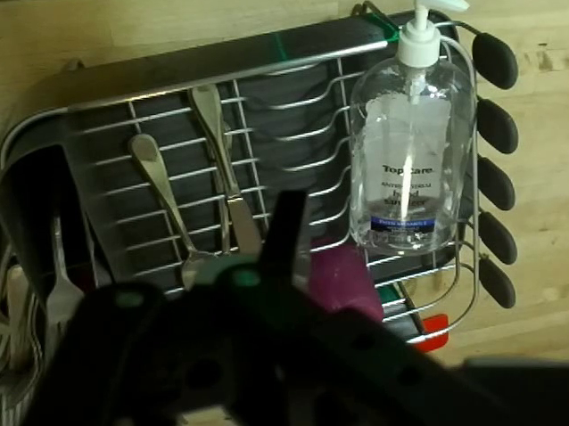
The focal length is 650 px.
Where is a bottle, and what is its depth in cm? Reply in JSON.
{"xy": [414, 94], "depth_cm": 48.2}
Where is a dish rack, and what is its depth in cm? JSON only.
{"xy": [295, 154], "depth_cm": 55.9}
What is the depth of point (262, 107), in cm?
54.5
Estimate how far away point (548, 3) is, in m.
0.63
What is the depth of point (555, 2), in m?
0.64
